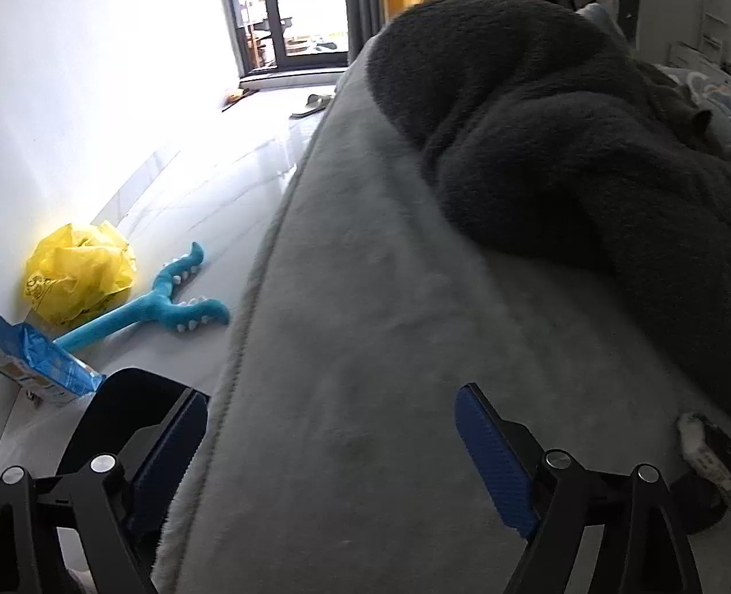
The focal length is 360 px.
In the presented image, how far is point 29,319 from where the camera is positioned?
0.65m

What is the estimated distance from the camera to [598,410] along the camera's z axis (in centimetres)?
15.7

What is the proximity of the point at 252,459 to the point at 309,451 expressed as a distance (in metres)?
0.03

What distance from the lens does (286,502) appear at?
13.2 centimetres

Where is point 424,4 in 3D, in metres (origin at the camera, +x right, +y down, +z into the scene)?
(0.054, -0.231, 0.208)

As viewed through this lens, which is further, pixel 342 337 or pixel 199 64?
pixel 199 64

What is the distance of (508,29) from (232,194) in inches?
41.13

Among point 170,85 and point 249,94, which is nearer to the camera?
point 170,85

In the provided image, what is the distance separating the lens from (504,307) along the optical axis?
0.651 ft

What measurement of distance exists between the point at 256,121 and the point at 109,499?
1.70m

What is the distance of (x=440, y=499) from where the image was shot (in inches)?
5.13

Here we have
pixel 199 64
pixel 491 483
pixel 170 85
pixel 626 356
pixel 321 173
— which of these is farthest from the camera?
pixel 199 64

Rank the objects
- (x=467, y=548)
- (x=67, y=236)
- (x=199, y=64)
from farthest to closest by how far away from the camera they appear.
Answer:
(x=199, y=64) > (x=67, y=236) > (x=467, y=548)

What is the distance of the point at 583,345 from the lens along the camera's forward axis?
0.615 ft

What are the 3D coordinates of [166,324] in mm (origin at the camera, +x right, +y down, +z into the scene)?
(-448, 65, 712)

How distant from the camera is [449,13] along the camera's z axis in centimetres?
19.5

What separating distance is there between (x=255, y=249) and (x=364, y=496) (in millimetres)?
837

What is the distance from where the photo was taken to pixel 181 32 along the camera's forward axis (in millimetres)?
1140

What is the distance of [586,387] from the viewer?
0.550ft

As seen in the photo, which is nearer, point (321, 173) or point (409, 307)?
point (409, 307)

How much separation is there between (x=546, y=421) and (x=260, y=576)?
0.15 m

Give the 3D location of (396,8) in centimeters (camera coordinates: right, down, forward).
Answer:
(18.9, -134.9, 125.6)

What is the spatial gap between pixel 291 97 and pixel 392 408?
189.4 centimetres
